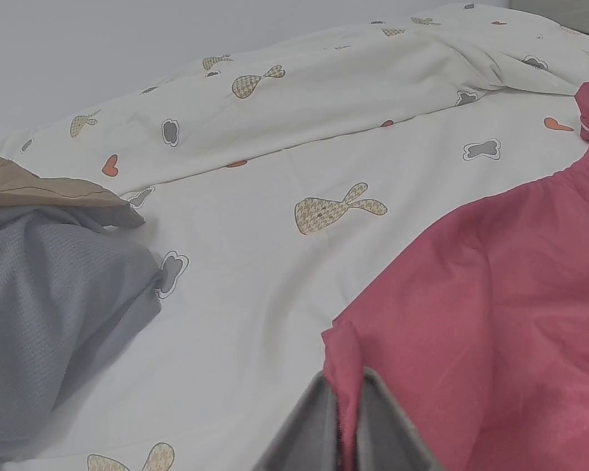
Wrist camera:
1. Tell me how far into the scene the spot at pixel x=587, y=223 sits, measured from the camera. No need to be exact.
146 millimetres
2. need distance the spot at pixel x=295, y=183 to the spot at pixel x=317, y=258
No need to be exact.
113 millimetres
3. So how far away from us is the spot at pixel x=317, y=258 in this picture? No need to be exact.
222 millimetres
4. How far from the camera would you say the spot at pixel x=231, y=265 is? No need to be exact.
243 millimetres
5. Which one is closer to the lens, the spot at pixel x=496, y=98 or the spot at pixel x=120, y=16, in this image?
The spot at pixel x=496, y=98
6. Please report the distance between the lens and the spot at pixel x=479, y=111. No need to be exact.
326 millimetres
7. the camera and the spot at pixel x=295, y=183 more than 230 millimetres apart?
Yes
